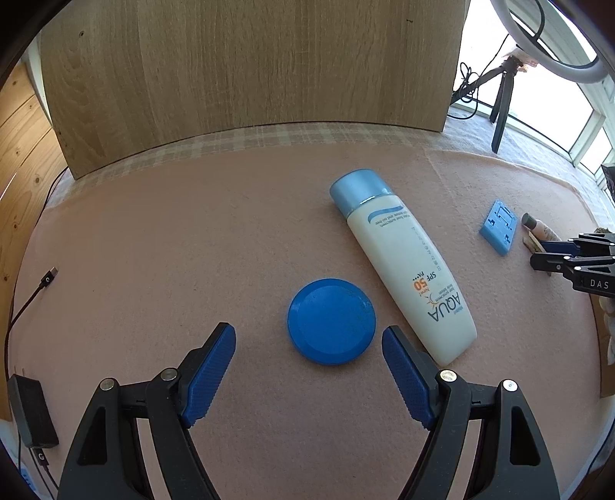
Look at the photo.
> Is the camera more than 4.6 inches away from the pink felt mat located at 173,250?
yes
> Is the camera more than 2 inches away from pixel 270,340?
yes
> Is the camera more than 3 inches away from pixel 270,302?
yes
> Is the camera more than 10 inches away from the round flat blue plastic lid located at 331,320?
no
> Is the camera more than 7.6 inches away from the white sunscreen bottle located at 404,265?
no
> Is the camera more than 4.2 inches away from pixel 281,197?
yes
